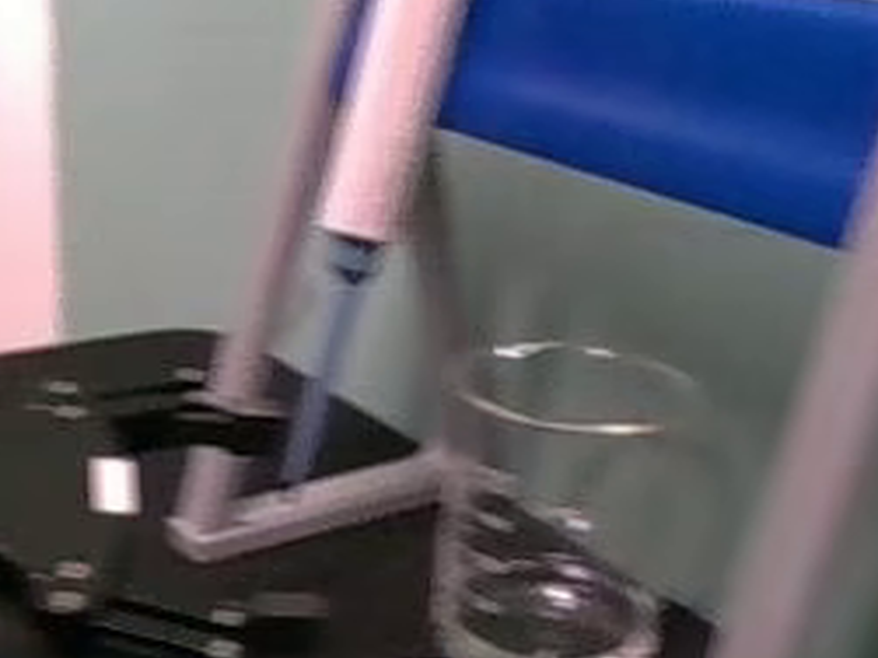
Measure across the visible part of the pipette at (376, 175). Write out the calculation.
Actual span ≈ 3.2 cm
Endpoints: (328, 163), (413, 185)
Span in pixels = √((413 − 328)² + (185 − 163)²) = 88 px
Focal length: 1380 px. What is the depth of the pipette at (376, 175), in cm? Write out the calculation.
Depth = focal length × actual span ÷ span in pixels = 1380 × 3.2 ÷ 88 = 50.2 cm
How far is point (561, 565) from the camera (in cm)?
50.6
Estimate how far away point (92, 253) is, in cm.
105.5
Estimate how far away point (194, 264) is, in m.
0.920
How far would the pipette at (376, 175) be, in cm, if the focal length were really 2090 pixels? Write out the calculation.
Depth = focal length × actual span ÷ span in pixels = 2090 × 3.2 ÷ 88 = 76.0 cm
